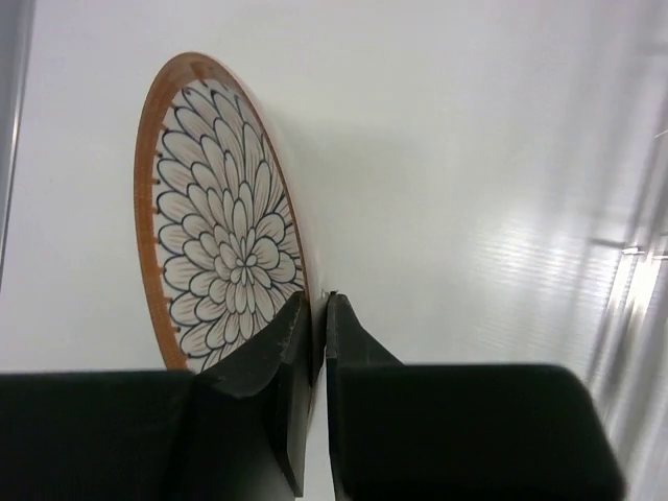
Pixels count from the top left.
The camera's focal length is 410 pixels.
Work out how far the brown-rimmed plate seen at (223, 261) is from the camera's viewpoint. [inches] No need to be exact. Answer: about 7 in
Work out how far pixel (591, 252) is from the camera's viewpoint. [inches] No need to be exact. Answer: about 9 in
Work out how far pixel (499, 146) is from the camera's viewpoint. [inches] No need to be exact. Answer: about 10 in
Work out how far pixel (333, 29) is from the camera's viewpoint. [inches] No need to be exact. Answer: about 11 in
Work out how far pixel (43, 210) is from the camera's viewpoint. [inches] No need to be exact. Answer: about 13 in
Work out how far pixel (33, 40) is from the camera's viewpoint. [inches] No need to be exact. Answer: about 13 in
